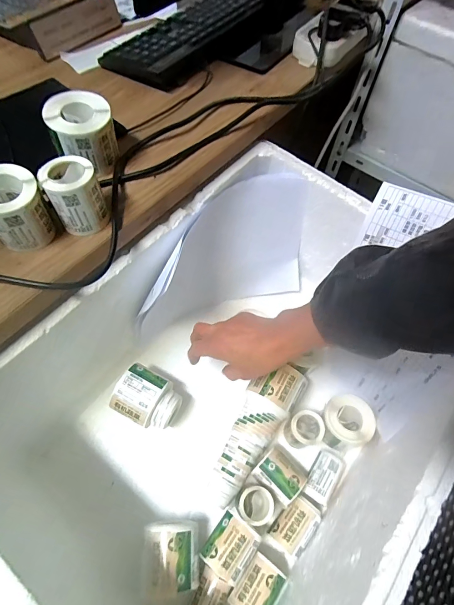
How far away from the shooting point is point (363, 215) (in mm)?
456

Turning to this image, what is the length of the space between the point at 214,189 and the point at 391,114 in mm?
435

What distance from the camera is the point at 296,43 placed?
20.87 inches

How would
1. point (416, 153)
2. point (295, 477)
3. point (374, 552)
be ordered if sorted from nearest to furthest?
point (374, 552) → point (295, 477) → point (416, 153)

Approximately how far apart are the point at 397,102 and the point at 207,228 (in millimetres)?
434

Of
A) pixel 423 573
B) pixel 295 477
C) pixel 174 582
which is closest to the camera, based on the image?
pixel 423 573

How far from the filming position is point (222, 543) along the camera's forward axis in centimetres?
41.1

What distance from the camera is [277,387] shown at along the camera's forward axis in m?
0.483

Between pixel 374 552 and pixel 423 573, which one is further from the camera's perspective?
pixel 423 573

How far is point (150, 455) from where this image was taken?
19.57 inches

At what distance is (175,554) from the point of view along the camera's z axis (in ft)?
1.283

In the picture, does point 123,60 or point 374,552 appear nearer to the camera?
point 374,552

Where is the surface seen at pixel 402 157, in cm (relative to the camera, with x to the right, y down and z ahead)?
(34.9, -28.9, 69.4)

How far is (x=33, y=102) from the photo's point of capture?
0.509 metres

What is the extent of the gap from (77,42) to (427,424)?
72.3 centimetres

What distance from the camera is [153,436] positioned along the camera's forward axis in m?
0.509

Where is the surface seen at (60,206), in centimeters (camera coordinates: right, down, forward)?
(-15.4, -8.9, 32.2)

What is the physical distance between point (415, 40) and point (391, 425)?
1.983 feet

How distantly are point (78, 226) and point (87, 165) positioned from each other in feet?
0.190

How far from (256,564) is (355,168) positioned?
2.496 feet

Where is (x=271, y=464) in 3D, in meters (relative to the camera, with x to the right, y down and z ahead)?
(0.058, 0.213, 0.458)

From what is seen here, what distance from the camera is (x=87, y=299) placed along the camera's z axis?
36.8 centimetres

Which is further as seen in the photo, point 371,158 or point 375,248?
point 371,158
